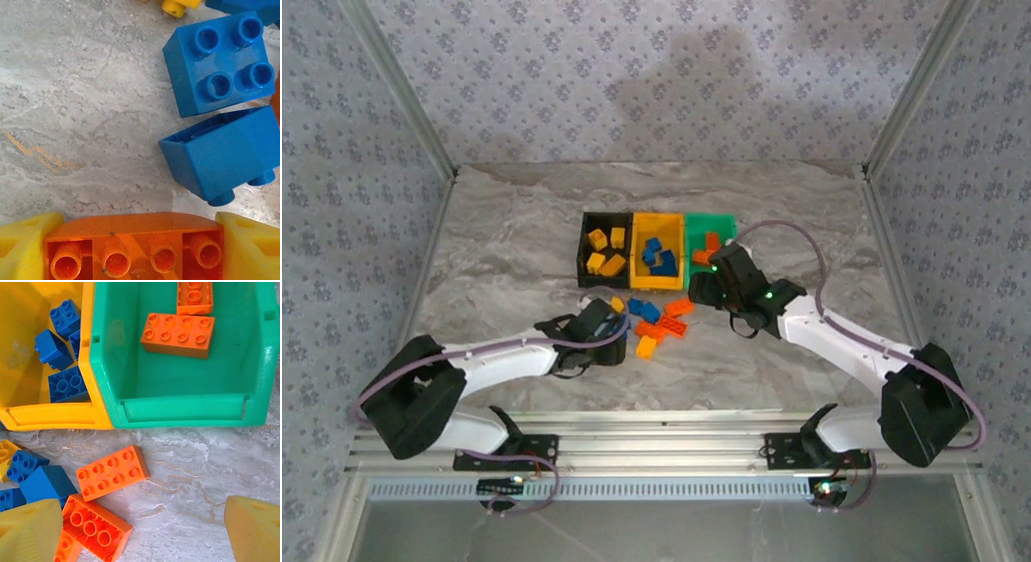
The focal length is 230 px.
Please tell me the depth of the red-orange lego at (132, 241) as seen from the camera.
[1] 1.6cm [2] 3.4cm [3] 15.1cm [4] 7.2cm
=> 4
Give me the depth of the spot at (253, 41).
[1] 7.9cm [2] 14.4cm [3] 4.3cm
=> 1
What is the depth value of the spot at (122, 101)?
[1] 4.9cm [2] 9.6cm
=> 2
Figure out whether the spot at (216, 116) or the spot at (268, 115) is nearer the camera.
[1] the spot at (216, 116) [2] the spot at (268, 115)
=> 2
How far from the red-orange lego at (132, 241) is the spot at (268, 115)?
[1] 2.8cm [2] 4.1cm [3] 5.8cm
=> 3
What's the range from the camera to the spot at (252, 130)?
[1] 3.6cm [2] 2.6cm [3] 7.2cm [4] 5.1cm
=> 3
